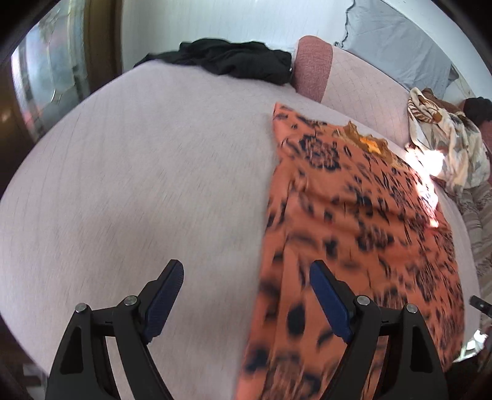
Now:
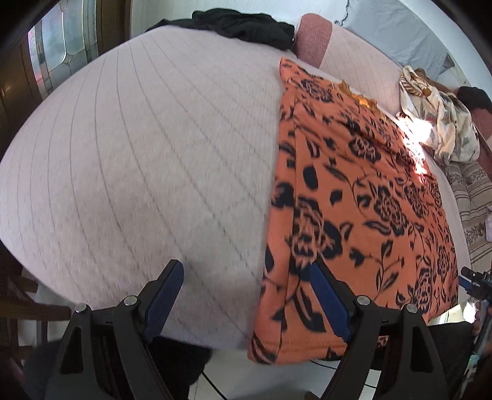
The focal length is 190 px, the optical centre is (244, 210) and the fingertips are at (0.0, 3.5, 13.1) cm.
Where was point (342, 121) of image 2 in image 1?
[350, 200]
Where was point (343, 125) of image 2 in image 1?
[350, 209]
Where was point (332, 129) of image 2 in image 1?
[336, 223]
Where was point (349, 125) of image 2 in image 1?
[359, 202]
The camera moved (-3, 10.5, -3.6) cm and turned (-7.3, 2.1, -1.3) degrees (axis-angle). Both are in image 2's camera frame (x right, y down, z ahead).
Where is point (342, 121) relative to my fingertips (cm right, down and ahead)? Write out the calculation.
Match in image 1: (350, 200)
Lens distortion: too large to triangulate
Depth ≈ 24.5 cm
Right of the camera ≈ 15.4 cm
Down from the camera ≈ -14.1 cm
From the fingertips = (right, down, depth) − fingertips = (15.4, -14.1, 24.5) − (0.0, 3.5, 13.1) = (15.4, -17.6, 11.4) cm
Is that point where the fingertips would close? no
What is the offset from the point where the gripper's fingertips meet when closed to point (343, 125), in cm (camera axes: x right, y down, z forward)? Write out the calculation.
Match in image 1: (350, 209)
Lens distortion: too large to triangulate
Depth ≈ 24.1 cm
Right of the camera ≈ 15.0 cm
Down from the camera ≈ -13.0 cm
From the fingertips = (right, down, depth) − fingertips = (15.0, -13.0, 24.1) − (0.0, 3.5, 13.1) = (15.0, -16.5, 11.0) cm
Is that point where the fingertips would close? no
